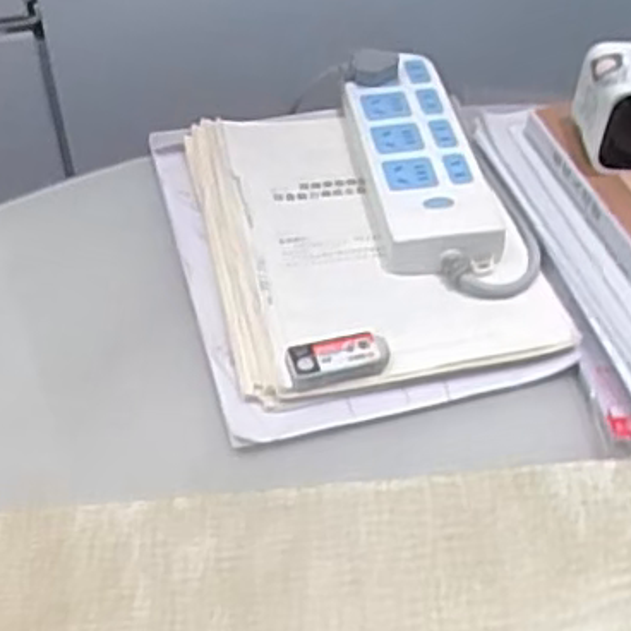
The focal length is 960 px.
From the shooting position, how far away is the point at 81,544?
1.600ft

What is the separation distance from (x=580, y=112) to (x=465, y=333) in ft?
0.586

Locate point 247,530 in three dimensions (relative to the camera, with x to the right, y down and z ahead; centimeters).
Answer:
(-3.4, 11.0, 49.4)

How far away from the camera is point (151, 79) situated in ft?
3.216

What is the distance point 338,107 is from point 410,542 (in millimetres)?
376

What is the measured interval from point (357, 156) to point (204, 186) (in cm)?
11.0

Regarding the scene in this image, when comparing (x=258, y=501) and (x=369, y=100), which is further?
(x=369, y=100)

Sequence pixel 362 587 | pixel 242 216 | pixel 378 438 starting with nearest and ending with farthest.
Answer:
pixel 362 587, pixel 378 438, pixel 242 216

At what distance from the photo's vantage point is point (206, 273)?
627 mm

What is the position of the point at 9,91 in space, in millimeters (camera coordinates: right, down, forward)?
(-267, -195, 840)

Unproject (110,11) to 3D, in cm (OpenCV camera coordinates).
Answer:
(-19.6, -29.1, 91.6)

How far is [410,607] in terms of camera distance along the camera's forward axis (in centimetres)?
46.2

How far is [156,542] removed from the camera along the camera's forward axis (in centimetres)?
49.0

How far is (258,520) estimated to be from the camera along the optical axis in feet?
1.632

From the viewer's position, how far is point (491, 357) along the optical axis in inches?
22.09

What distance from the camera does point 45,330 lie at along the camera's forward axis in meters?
0.636

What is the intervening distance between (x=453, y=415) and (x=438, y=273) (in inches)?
3.96

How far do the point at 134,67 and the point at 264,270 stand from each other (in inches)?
17.49

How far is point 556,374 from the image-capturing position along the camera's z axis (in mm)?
560

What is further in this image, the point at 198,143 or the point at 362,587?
the point at 198,143

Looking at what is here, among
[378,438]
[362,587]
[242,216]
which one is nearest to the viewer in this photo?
[362,587]

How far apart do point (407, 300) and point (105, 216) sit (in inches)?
9.11

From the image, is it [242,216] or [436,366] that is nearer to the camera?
[436,366]
